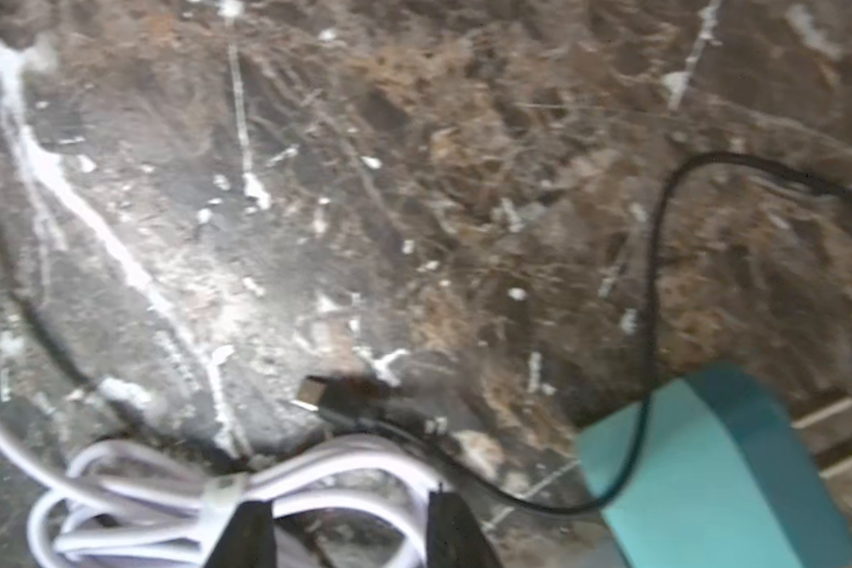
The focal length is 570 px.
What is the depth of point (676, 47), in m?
0.143
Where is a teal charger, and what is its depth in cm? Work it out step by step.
Position in the image: (728, 525)
Endpoints: (621, 545), (806, 449)
Apparent size = sqrt((806 - 621)**2 + (545 - 449)**2) = 208 px
Real size ~ 4.4 cm
Distance from the camera = focal length * real size / apparent size = 570 * 4.4 / 208 = 12.1 cm
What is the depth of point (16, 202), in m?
0.174
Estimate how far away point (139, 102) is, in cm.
16.5
